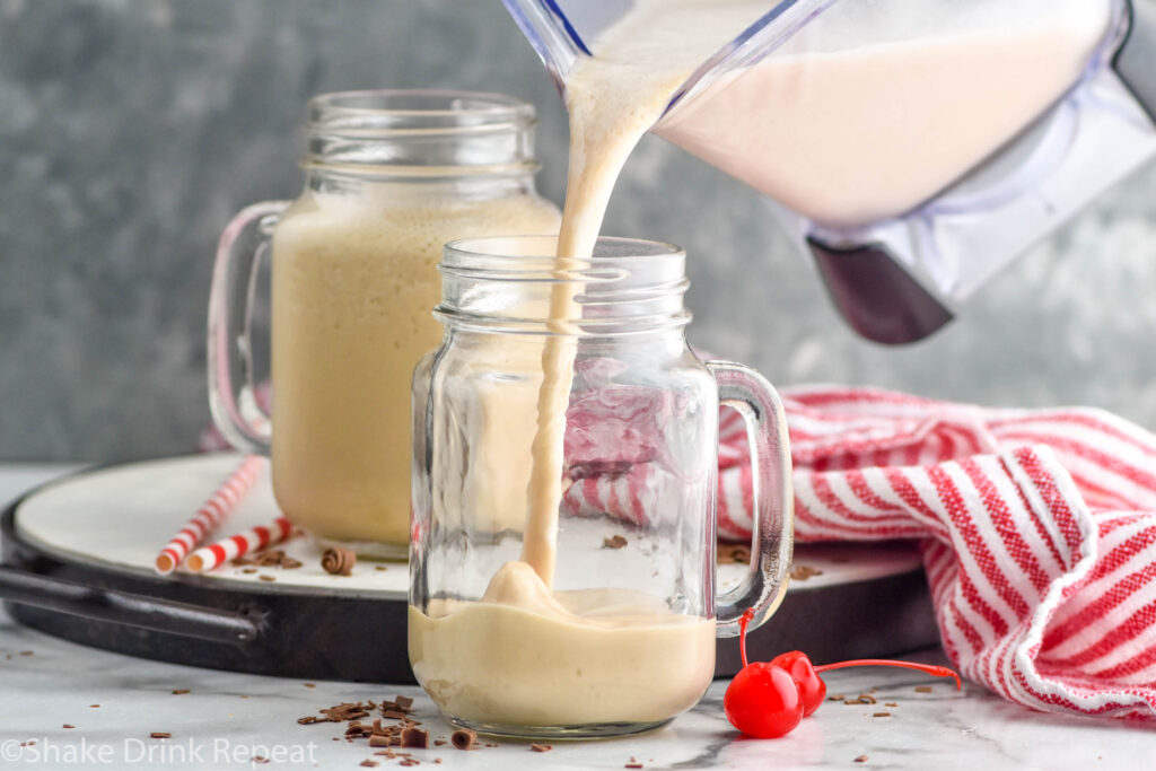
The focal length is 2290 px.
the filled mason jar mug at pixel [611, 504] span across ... 9.9 cm
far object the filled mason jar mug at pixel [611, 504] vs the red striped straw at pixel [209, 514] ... The red striped straw
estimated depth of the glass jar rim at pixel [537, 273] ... 58.4 cm
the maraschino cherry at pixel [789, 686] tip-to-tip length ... 6.2 cm
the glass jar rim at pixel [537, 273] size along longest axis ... 6.3 cm
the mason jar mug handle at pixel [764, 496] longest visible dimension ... 6.8 cm
